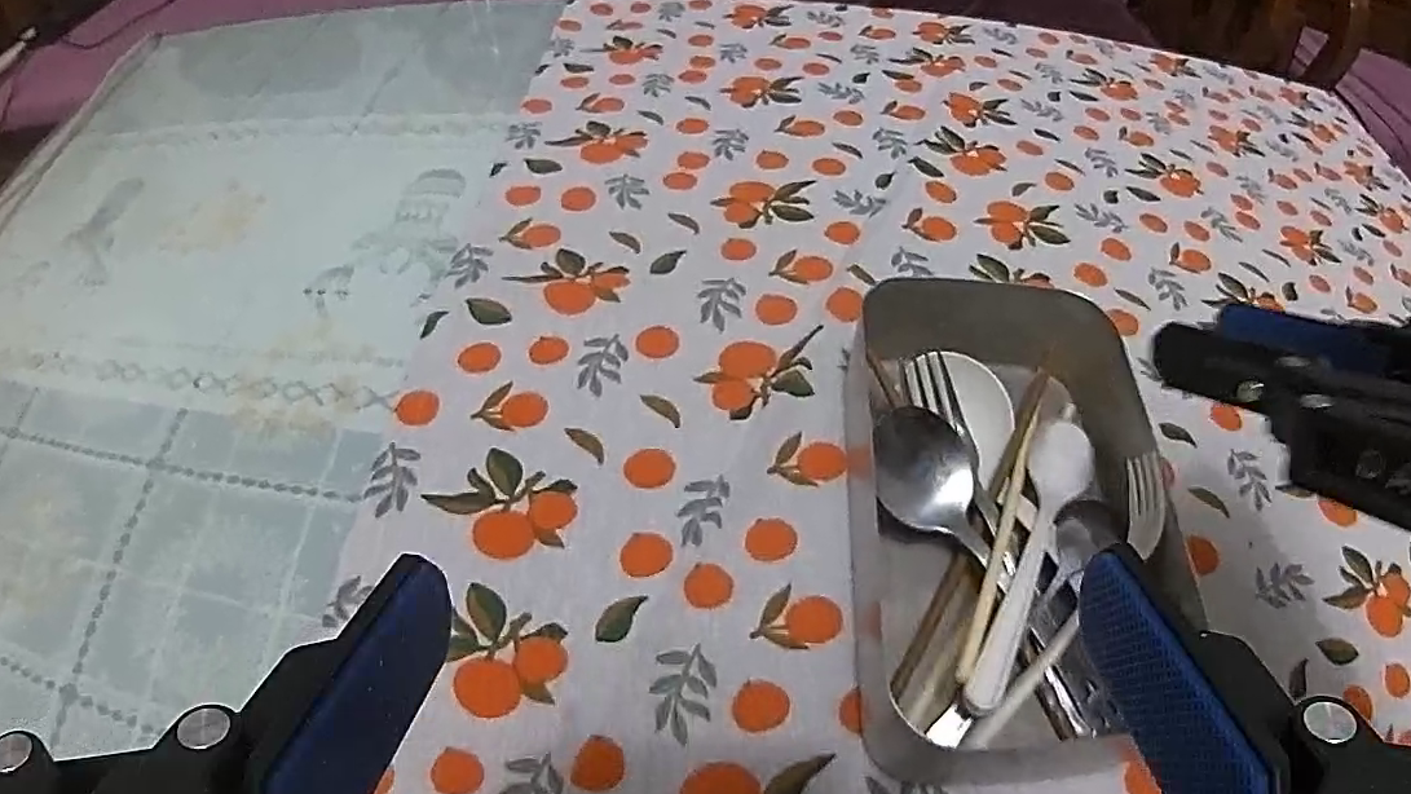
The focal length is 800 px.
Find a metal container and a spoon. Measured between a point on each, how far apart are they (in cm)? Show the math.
Metal container: at (1015, 327), depth ≈ 36.9 cm
Spoon: at (922, 457), depth ≈ 30.2 cm
Offset in the image plane ≈ 7.8 cm
Depth offset = 36.9 - 30.2 = 6.7 cm
Total distance = sqrt(offset in the image plane^2 + depth offset^2) = sqrt(7.8^2 + 6.7^2) = 10.3 cm
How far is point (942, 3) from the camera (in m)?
1.000
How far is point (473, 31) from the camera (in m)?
0.634
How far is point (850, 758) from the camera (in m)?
0.256
